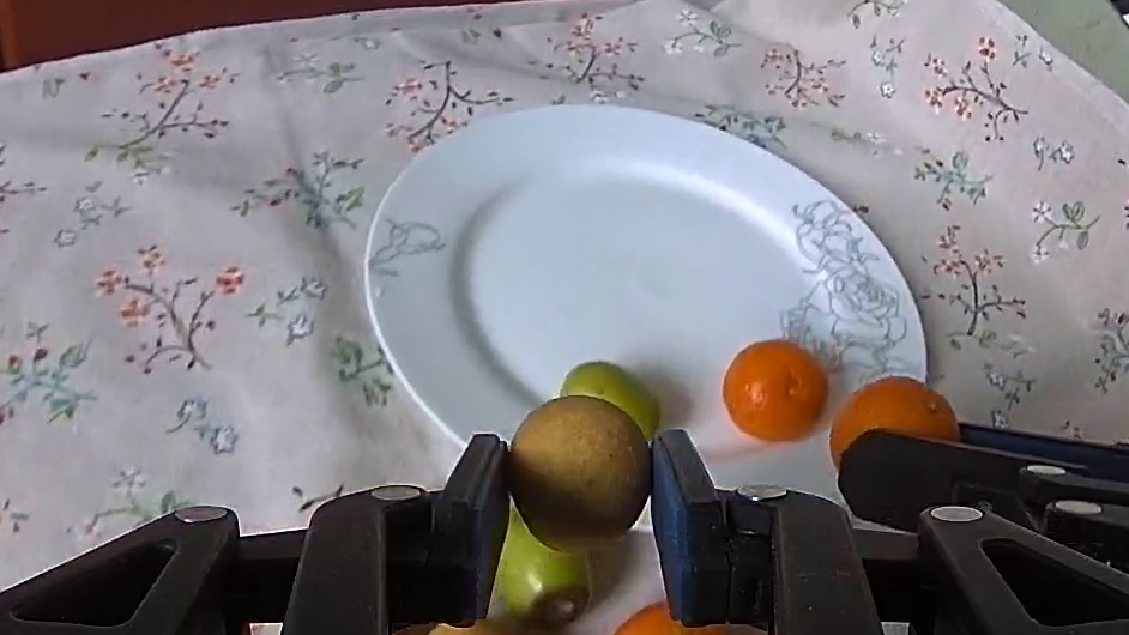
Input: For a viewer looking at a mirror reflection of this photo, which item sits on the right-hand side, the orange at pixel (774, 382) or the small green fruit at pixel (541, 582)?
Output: The small green fruit.
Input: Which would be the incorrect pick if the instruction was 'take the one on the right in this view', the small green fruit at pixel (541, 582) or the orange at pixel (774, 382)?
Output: The small green fruit.
